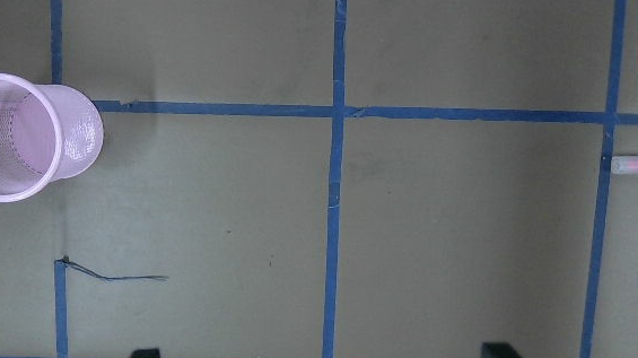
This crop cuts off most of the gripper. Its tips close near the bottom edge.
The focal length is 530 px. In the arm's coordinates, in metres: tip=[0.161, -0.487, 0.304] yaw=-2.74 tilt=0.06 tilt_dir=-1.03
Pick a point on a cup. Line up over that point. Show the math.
Cup: at (11, 137)
Where the gripper would land: (296, 213)
Gap right in the picture ≈ -0.247 m
Gap up in the picture ≈ 0.074 m
Picture right, in the arm's axes = (cos(yaw), sin(yaw)) = (cos(-2.74), sin(-2.74)) = (-0.920, -0.391)
Picture up, in the arm's axes = (-sin(yaw), cos(yaw)) = (0.391, -0.920)
Move = gap right × picture right + gap up × picture up = -0.247 × (-0.920, -0.391) + 0.074 × (0.391, -0.920) = (0.256, 0.028) m
Goal = tip + move = (0.161, -0.487) + (0.256, 0.028) = (0.417, -0.459) m
Distance to move = √(0.256² + 0.028²) = 0.258 m
Lined up before moving (within 0.02 m)? 0.258 ≥ 0.02, so no
